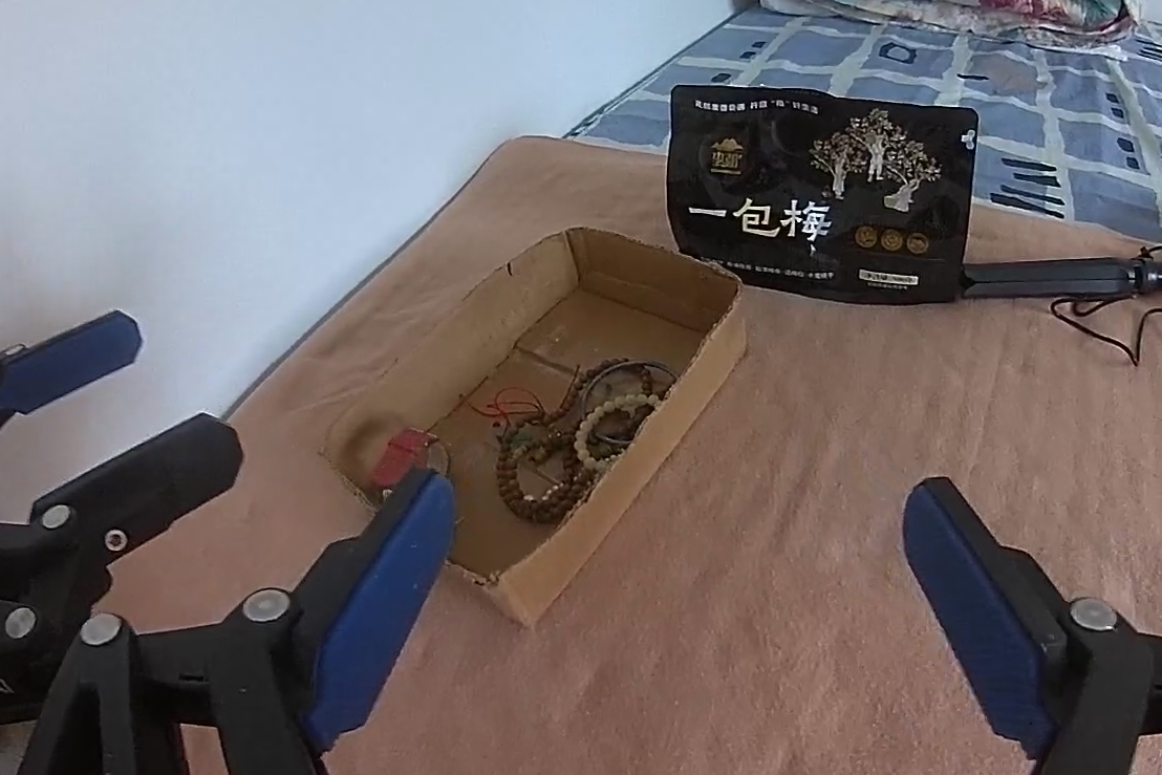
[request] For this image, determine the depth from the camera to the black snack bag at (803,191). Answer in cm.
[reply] approx. 48 centimetres
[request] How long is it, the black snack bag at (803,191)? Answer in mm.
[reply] approx. 231 millimetres
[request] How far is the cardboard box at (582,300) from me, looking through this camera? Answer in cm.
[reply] approx. 52 centimetres
